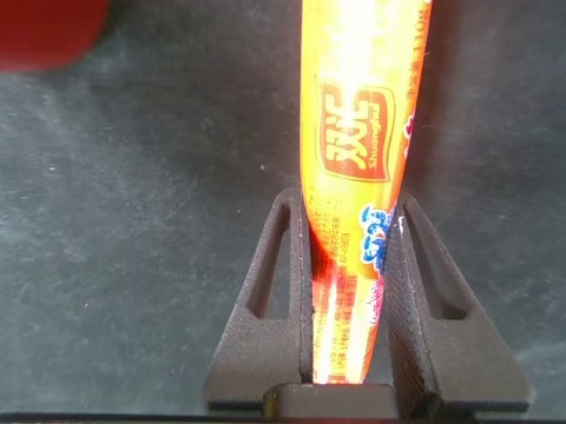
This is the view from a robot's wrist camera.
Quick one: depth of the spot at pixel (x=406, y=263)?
The distance from the camera to the spot at pixel (x=406, y=263) is 9.8 centimeters.
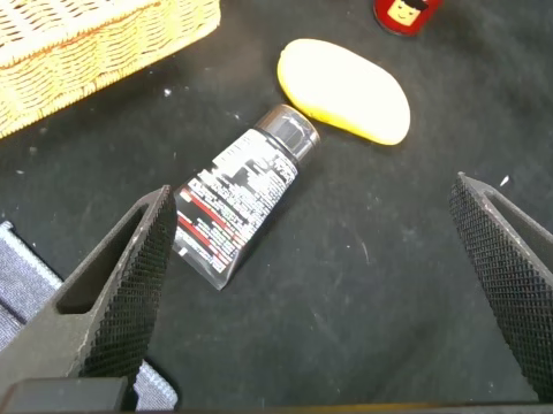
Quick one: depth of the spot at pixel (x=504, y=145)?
The distance from the camera to the spot at pixel (x=504, y=145) is 37.0 centimeters.
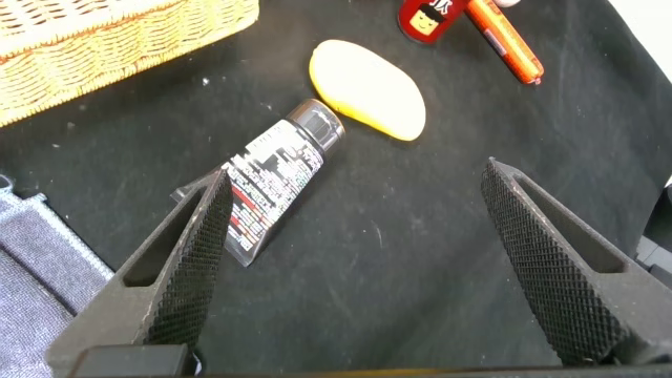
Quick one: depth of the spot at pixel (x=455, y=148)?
The distance from the camera to the spot at pixel (x=455, y=148) is 36.2 centimeters.
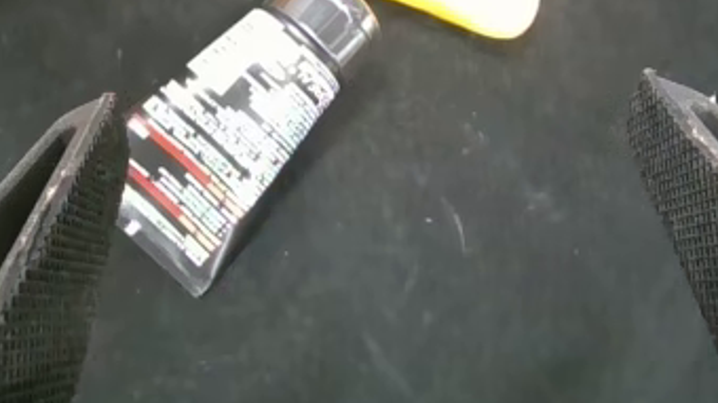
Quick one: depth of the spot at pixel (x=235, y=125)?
The distance from the camera to the spot at pixel (x=235, y=125) is 25.9 centimeters.
